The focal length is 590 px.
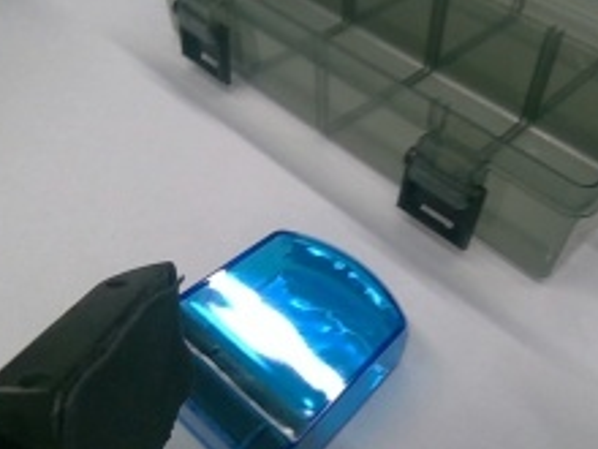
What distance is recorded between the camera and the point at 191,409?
13.2cm

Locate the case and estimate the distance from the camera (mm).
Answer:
(547,219), 155 mm

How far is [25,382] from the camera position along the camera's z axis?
64mm

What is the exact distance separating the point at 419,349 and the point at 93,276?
0.327 ft

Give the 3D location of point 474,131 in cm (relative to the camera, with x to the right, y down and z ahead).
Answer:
(4.8, -2.5, 15.9)

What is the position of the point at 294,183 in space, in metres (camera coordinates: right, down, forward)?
(-0.001, -0.014, 0.207)

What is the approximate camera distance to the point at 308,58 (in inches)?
7.91

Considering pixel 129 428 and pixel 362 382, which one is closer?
pixel 129 428

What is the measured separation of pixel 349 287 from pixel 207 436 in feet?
0.165

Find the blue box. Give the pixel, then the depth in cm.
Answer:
(294, 349), 14.0 cm

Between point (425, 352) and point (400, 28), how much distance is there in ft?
0.485

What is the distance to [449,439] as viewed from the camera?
144mm

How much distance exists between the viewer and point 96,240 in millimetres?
194

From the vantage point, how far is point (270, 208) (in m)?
0.200

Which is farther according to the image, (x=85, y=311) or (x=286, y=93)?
(x=286, y=93)

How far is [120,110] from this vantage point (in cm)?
23.7

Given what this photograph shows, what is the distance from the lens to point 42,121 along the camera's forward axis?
0.234 m

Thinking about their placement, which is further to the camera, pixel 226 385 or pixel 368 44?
pixel 368 44

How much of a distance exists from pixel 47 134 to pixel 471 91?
6.39 inches
